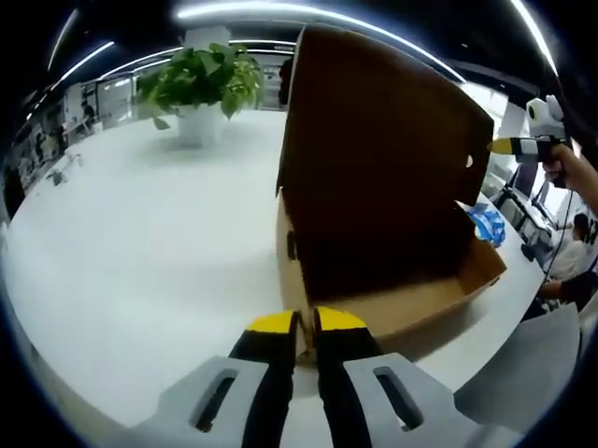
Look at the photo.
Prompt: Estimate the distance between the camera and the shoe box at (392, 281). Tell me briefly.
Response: Roughly 22.7 centimeters from the viewpoint.

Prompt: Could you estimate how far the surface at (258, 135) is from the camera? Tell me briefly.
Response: Looks like 57.8 centimeters.

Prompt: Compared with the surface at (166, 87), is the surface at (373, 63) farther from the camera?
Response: Nope

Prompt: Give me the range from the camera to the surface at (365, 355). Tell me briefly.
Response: Approximately 6.3 centimeters.

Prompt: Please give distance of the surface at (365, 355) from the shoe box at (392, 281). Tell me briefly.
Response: Estimated: 18.7 centimeters.

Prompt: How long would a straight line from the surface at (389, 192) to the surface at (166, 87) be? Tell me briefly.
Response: Best guess: 51.4 centimeters.

